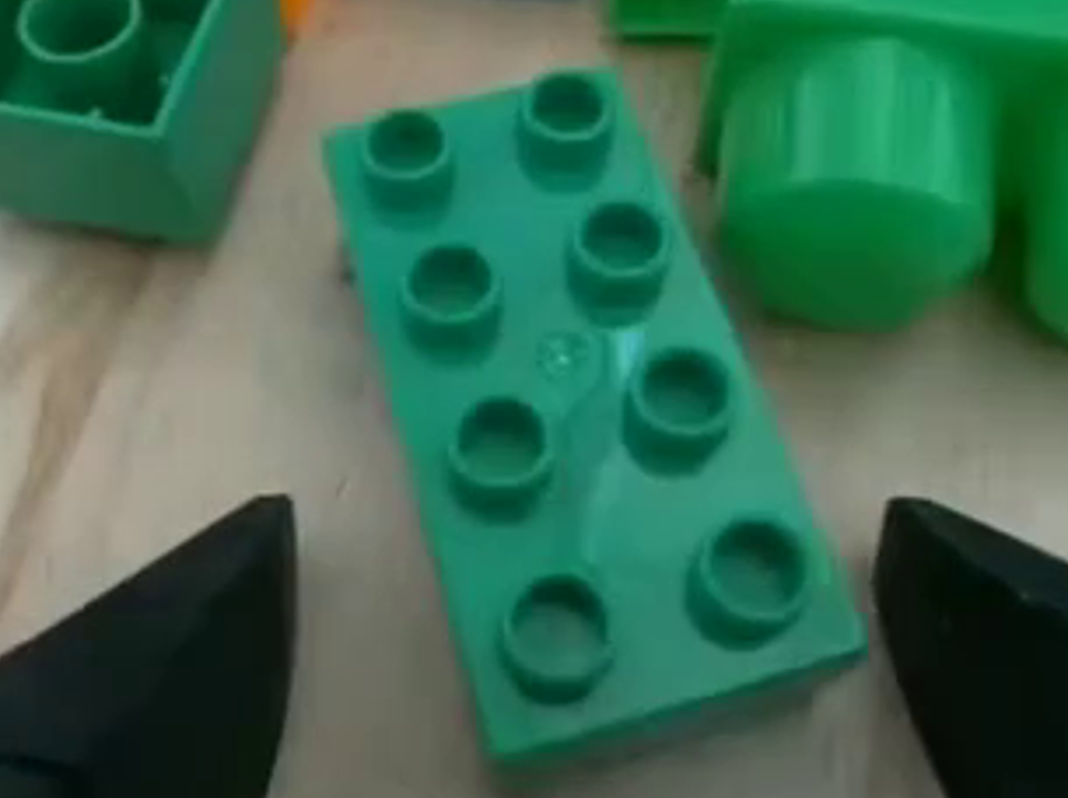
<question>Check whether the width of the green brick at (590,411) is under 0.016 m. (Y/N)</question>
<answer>N</answer>
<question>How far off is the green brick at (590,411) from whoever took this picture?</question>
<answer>about 10.2 cm</answer>
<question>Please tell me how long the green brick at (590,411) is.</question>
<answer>about 6.3 cm</answer>
